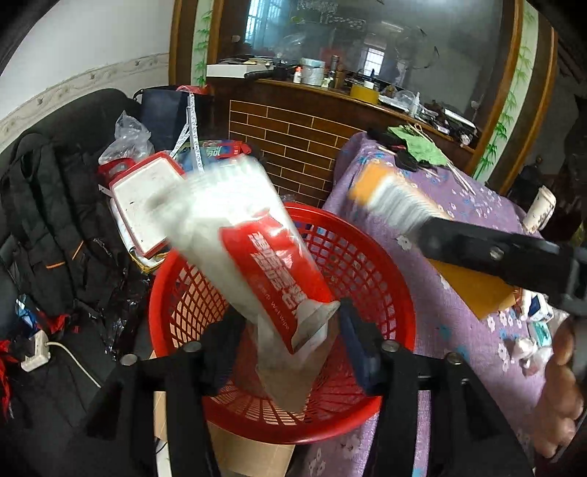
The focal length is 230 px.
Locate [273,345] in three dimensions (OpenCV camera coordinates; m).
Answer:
(-0.008, 0.042, 0.088)

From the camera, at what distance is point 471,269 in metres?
0.071

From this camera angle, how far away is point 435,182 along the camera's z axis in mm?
470

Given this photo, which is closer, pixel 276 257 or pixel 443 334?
pixel 276 257

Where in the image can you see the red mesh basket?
(367,264)

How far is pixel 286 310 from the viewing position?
9.3 cm

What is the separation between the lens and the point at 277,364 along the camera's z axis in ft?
0.293

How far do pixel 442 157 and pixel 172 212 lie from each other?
0.668 meters

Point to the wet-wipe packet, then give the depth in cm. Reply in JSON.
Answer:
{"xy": [264, 257], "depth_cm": 9.7}

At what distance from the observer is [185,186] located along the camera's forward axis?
87 millimetres

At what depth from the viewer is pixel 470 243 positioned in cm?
7.0

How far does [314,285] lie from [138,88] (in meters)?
1.400

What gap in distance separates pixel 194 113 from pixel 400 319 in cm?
86.9

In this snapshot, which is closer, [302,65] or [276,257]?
[276,257]

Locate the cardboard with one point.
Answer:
(253, 455)

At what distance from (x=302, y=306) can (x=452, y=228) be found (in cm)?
7.6

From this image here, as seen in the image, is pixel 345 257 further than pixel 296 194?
No

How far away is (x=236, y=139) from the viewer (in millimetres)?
959

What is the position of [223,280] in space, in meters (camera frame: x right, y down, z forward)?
(-0.027, 0.014, 0.085)

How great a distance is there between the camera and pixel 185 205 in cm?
8.4
